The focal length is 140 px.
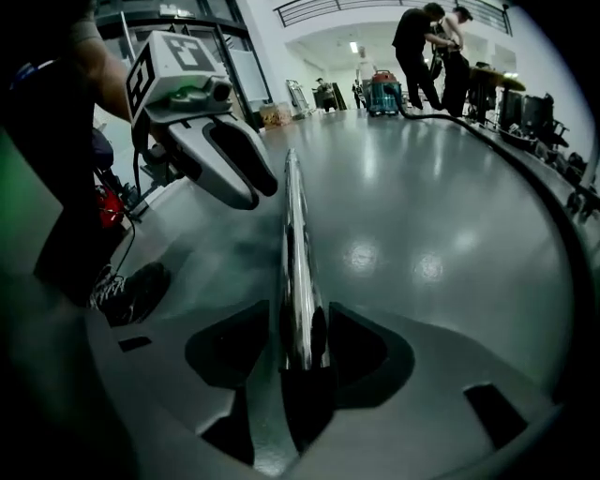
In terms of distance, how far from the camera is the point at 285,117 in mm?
2489

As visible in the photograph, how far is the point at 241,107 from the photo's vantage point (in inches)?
80.01

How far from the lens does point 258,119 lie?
244.7 centimetres

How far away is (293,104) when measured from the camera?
9.567 ft

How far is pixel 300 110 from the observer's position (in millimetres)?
2979

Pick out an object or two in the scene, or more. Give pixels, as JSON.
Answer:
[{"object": "wand", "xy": [292, 253]}, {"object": "vacuum cleaner", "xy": [384, 93]}]
